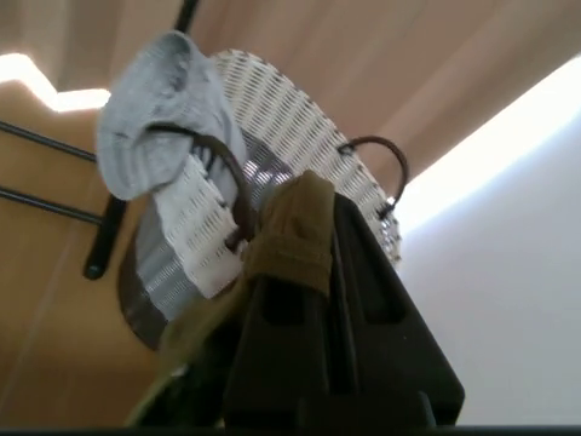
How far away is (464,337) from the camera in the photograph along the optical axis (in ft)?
3.039

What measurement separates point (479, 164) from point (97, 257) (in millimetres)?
956

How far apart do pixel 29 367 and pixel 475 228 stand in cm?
99.7

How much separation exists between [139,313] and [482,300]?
749mm

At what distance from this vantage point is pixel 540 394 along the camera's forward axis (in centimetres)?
76.3

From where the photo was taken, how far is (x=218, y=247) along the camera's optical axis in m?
0.478

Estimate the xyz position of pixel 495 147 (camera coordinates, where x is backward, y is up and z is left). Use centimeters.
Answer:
(-101.2, 18.3, -53.4)

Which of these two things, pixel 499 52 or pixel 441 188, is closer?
pixel 499 52

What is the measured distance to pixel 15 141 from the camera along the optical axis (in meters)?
0.847

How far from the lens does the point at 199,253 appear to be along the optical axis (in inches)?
20.18

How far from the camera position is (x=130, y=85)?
409mm

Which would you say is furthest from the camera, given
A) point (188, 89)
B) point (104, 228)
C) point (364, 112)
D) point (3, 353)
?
point (364, 112)

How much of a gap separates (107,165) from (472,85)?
85.9cm

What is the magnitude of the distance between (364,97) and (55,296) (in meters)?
0.821

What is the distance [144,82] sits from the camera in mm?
410

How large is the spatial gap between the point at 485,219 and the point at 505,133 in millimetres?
230

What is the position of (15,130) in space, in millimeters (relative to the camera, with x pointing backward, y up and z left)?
(-847, 191, 598)

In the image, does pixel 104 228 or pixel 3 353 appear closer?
pixel 3 353

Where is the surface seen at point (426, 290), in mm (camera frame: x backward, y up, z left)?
(-1061, -196, -372)

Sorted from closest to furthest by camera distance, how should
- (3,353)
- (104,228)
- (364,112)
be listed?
(3,353) → (104,228) → (364,112)

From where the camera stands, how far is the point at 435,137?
1094 millimetres

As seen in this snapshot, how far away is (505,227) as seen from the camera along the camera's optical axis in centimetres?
92.0

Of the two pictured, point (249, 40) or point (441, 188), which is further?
point (441, 188)
